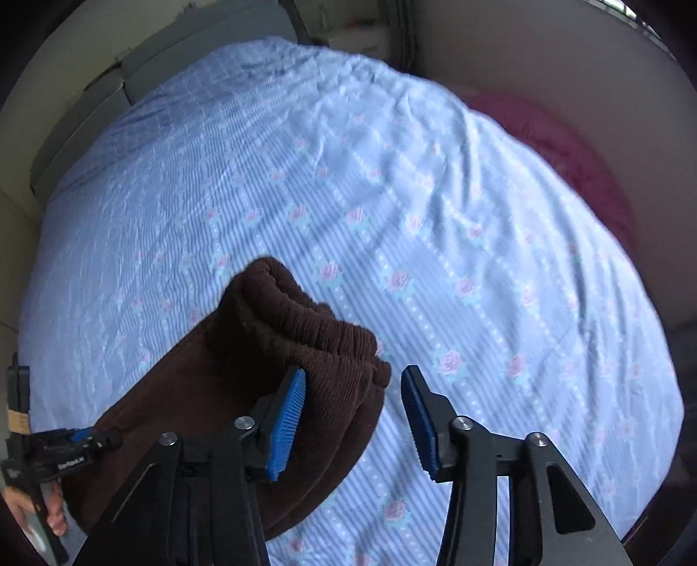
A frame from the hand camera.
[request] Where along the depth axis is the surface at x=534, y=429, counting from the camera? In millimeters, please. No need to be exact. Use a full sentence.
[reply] From the lens, the surface at x=534, y=429 is about 179 millimeters away.
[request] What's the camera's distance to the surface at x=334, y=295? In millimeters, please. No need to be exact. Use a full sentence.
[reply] The surface at x=334, y=295 lies at roughly 249 millimeters from the camera.
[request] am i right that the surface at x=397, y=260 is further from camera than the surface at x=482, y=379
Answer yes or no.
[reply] yes
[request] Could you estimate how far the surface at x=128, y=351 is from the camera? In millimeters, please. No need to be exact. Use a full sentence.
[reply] The surface at x=128, y=351 appears at a camera distance of 262 millimeters.
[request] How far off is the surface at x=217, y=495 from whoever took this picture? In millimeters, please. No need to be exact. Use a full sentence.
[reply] The surface at x=217, y=495 has a depth from the camera of 44 millimeters.
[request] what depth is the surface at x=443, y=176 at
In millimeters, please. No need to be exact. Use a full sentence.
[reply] The picture puts the surface at x=443, y=176 at a depth of 291 millimeters.
